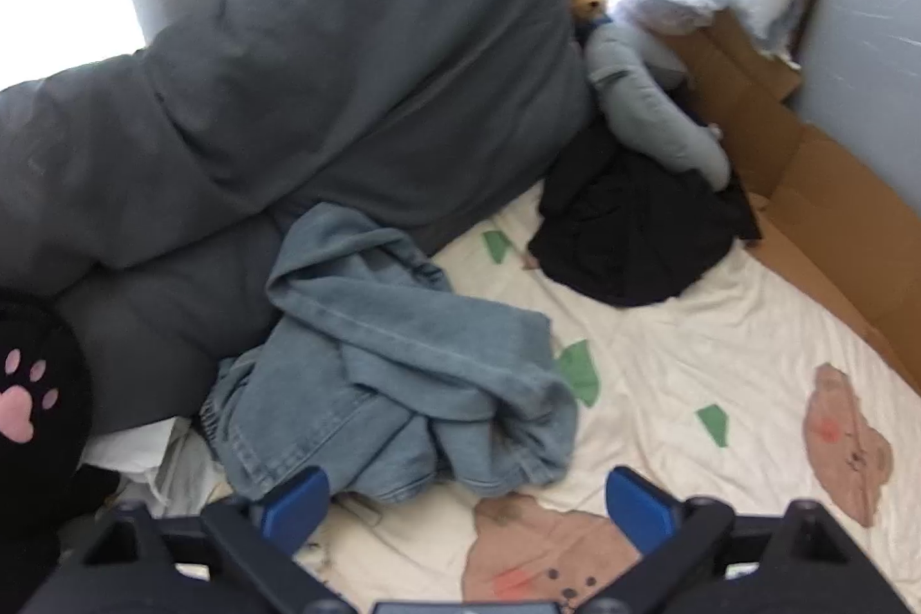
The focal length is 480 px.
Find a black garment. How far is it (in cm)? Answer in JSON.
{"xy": [632, 229], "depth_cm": 57.2}
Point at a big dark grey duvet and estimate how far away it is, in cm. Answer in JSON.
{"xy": [279, 100], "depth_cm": 37.1}
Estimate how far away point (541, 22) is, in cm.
47.5
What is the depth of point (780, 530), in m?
0.076
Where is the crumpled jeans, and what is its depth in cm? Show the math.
Pixel: (401, 371)
Endpoints: (268, 337), (559, 480)
Size in the image = sqrt((559 - 268)^2 + (480 - 337)^2) = 324 px
Actual size ≈ 32.7 cm
Distance from the camera = focal length * actual size / size in the image = 480 * 32.7 / 324 = 48.4 cm
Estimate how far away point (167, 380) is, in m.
0.396
